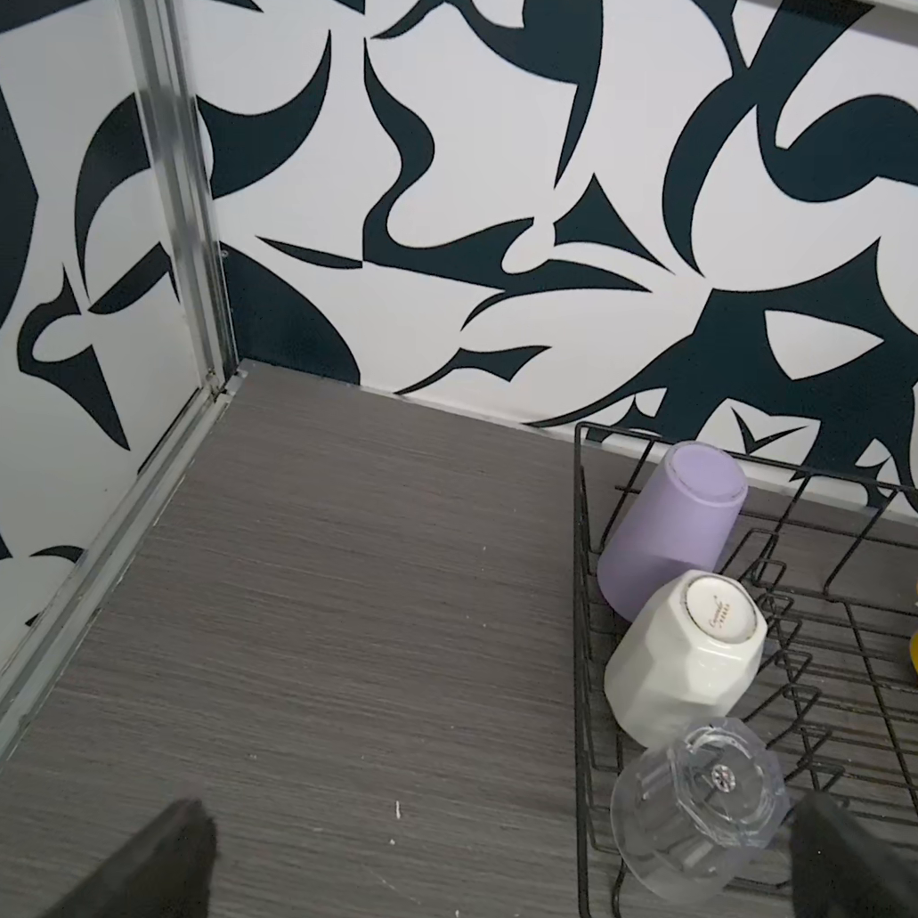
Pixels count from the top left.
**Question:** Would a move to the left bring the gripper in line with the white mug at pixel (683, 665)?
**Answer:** No.

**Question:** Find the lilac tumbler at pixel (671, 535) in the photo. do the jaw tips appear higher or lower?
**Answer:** Lower.

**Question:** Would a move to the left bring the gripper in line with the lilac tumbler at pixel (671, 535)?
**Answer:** No.

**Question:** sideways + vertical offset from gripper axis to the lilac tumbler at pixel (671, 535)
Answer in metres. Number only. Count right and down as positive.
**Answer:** [0.128, 0.122]

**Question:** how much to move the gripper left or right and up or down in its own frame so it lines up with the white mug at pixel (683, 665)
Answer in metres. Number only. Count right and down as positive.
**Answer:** [0.114, 0.152]

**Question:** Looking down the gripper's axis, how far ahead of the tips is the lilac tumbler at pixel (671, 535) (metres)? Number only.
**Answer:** 0.300

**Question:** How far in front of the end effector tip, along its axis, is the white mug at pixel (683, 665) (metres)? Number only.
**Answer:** 0.210

